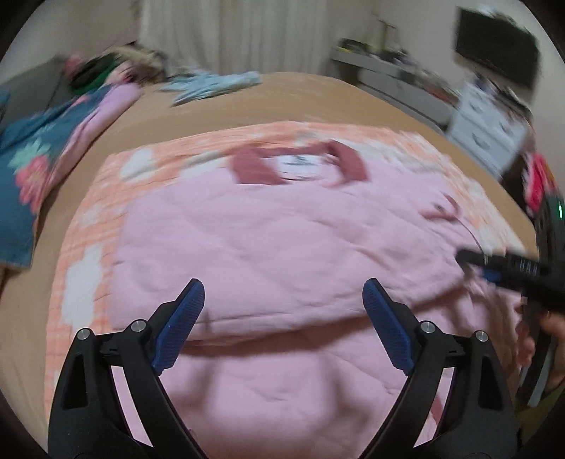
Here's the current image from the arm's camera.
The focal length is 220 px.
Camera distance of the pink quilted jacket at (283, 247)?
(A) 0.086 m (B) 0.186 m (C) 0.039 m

(B)

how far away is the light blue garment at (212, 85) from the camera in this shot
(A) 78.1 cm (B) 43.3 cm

(A)

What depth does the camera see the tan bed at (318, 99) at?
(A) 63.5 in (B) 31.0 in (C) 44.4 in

(B)

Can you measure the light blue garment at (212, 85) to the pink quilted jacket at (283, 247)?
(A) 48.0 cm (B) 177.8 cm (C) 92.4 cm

(C)

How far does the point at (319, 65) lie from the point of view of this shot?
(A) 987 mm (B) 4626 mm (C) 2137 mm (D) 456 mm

(C)

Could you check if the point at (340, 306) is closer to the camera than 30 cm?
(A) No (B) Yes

(B)

